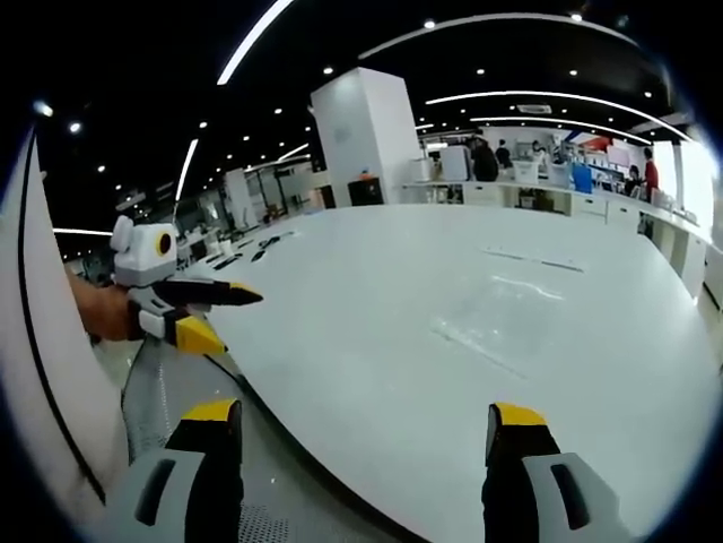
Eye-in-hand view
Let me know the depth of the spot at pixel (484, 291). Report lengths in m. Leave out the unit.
0.407
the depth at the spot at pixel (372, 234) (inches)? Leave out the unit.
34.5
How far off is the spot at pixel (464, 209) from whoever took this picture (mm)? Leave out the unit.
1006
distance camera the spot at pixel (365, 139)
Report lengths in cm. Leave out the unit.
260.5
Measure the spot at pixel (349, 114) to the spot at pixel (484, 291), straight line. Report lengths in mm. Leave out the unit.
3191
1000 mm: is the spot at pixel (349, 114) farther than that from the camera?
Yes
